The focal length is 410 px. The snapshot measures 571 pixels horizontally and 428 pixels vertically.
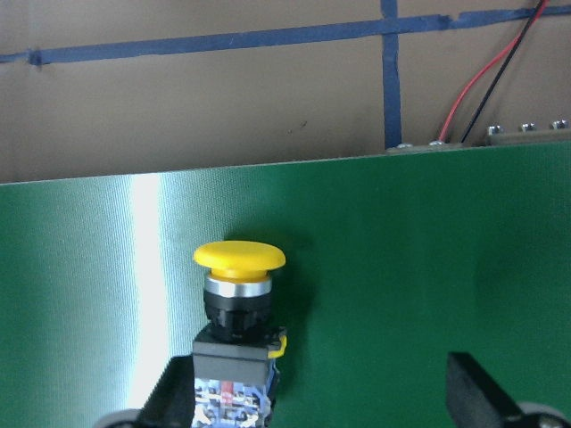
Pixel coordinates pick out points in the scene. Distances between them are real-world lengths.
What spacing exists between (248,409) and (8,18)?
0.990ft

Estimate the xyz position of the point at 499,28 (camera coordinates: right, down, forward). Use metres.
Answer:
(0.129, -0.113, 0.251)

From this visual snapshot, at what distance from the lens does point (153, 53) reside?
275 mm

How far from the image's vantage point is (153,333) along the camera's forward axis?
0.205 meters

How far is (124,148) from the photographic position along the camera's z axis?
0.911 ft

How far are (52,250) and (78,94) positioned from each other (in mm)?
124

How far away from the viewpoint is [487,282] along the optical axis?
0.617 feet

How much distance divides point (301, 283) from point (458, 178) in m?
0.086

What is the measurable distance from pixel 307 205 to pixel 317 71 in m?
0.110

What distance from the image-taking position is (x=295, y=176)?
19.5 centimetres

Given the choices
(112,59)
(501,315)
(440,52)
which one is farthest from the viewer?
(112,59)

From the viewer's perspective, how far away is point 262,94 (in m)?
0.267

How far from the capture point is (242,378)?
172 mm

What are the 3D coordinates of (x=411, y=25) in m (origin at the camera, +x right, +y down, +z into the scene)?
(0.077, -0.117, 0.257)

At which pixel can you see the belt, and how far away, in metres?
[429,241], 0.190 metres

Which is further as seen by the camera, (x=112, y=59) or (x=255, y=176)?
(x=112, y=59)

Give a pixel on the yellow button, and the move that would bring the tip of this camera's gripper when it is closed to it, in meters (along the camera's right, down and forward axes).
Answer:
[237, 313], offset (-0.033, -0.015, 0.016)

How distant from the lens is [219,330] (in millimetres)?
178

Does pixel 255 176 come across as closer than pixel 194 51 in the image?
Yes
